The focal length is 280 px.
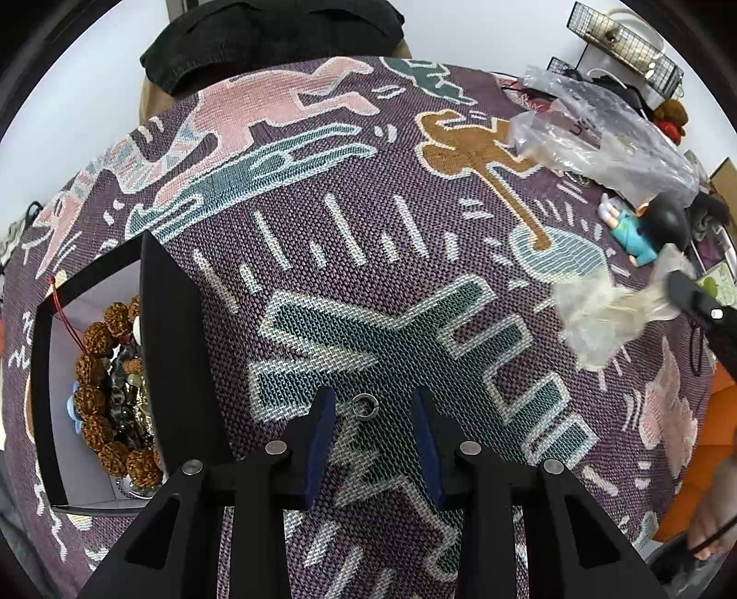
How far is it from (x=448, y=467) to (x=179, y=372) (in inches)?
4.15

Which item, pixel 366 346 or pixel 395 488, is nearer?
pixel 395 488

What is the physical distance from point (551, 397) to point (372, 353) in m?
0.111

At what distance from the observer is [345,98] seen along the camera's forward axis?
23.7 centimetres

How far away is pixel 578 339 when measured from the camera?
0.155 meters

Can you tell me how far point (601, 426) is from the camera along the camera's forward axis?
5.24 inches

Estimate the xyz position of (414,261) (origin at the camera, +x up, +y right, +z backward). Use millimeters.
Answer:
(35, 26, -165)

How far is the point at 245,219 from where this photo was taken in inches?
6.58

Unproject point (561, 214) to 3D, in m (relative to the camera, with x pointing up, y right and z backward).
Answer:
(0.094, 0.171, -0.199)

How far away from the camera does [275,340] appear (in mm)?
140

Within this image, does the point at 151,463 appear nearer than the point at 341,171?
Yes

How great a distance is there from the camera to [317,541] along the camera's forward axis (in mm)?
105

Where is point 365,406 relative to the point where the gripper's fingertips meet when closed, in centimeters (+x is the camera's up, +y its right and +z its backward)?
(-0.7, -0.2, -0.2)

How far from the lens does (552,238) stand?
185mm

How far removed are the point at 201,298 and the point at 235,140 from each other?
0.166m

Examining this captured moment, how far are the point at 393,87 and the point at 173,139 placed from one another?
254mm

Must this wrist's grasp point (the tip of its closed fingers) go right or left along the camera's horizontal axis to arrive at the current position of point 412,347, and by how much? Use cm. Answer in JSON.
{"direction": "right", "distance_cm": 2.2}

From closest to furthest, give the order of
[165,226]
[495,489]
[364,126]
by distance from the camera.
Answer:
[495,489], [165,226], [364,126]

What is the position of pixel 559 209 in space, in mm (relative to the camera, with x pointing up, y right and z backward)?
(100, 172, -202)

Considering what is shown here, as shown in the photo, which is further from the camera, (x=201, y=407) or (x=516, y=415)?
(x=516, y=415)

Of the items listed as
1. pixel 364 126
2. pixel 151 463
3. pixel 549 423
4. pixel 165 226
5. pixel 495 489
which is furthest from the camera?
pixel 364 126

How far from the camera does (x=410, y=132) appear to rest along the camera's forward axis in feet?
0.710

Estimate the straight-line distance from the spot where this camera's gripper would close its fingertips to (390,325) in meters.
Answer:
0.038

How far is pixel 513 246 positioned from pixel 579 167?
0.129 metres

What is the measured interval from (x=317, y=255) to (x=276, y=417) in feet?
0.302

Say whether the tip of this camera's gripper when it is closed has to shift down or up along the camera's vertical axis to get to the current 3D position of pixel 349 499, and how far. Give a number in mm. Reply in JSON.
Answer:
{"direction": "down", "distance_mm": 50}

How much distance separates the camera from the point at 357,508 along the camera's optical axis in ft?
0.372
